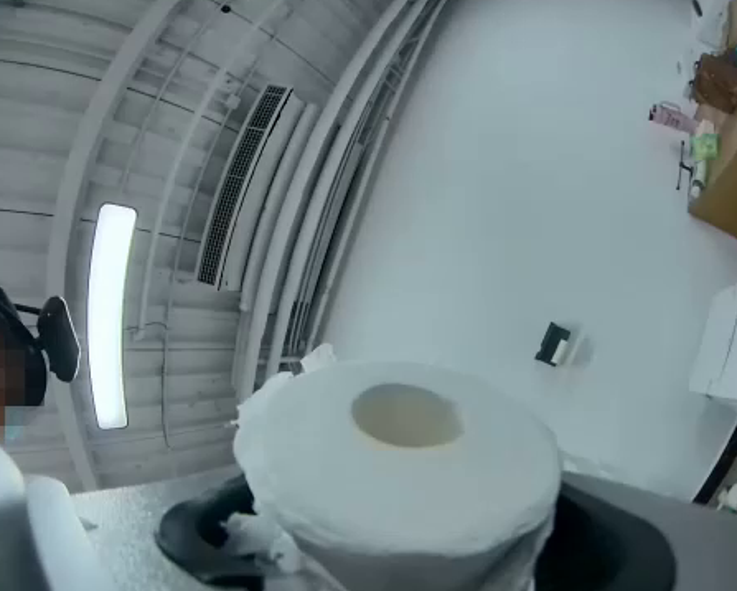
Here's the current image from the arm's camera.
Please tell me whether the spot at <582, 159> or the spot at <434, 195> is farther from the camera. spot at <434, 195>
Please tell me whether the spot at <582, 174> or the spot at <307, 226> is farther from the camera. spot at <307, 226>
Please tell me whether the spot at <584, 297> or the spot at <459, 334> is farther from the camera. spot at <459, 334>
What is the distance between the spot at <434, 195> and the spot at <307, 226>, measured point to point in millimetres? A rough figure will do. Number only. 905
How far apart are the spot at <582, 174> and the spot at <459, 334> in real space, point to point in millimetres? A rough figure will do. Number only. 1158
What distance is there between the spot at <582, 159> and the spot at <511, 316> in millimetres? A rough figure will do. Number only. 1005
